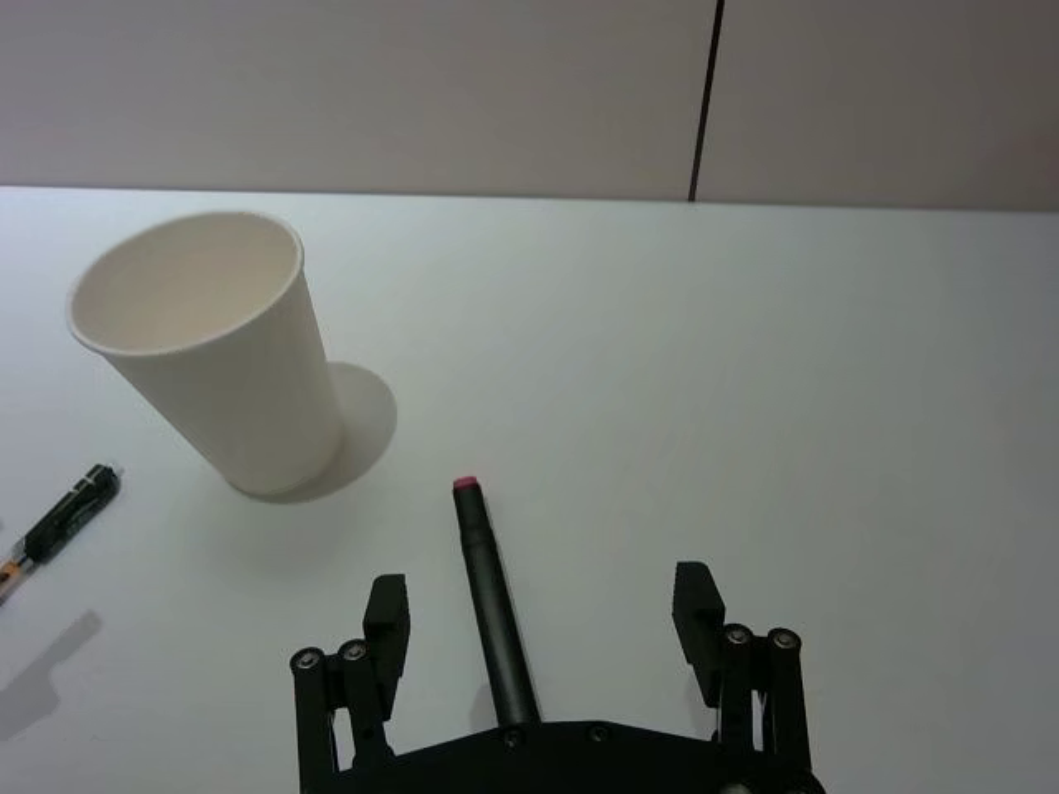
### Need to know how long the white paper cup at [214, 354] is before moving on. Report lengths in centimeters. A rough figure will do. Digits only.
12

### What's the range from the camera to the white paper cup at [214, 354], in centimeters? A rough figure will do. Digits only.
23

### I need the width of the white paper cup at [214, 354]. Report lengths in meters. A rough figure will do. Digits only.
0.08

